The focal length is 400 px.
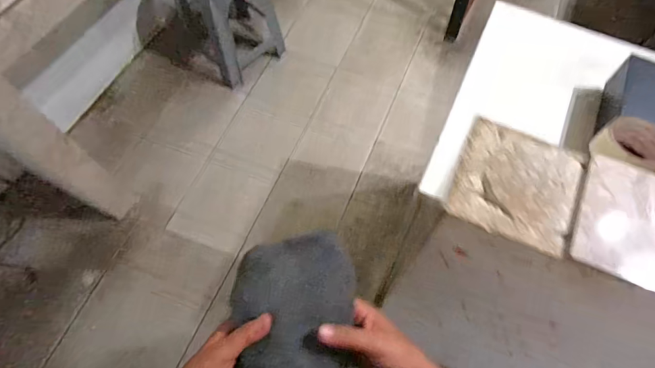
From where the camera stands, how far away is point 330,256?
1.394ft

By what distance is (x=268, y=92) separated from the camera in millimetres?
1840

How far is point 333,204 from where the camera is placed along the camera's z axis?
5.034 feet

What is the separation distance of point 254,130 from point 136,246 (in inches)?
25.43

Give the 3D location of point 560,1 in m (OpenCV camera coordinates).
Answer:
(1.211, -0.941, 2.059)

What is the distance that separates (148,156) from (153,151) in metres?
0.03

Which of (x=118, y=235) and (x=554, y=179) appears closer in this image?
(x=554, y=179)

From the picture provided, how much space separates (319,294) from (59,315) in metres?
1.45

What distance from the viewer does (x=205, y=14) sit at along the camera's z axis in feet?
5.31

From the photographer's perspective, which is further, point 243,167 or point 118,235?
point 243,167

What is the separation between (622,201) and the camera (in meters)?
0.38

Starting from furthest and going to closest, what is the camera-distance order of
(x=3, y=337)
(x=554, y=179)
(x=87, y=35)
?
(x=87, y=35), (x=3, y=337), (x=554, y=179)

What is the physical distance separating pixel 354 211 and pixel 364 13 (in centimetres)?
103.3

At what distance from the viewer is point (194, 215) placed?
164.9cm

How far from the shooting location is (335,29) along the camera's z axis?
195.5cm

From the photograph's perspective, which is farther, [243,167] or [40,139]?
[243,167]

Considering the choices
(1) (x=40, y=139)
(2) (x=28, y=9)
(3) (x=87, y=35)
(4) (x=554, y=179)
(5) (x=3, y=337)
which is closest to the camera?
(4) (x=554, y=179)

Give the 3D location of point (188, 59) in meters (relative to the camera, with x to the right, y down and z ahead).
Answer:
(-0.571, -0.511, 1.775)

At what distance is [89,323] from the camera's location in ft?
4.84

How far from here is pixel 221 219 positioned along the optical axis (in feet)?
5.47

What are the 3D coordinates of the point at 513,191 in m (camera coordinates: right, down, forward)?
(0.195, 0.008, 0.405)

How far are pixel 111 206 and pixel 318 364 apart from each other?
54.04 inches

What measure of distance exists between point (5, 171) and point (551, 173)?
1.60m
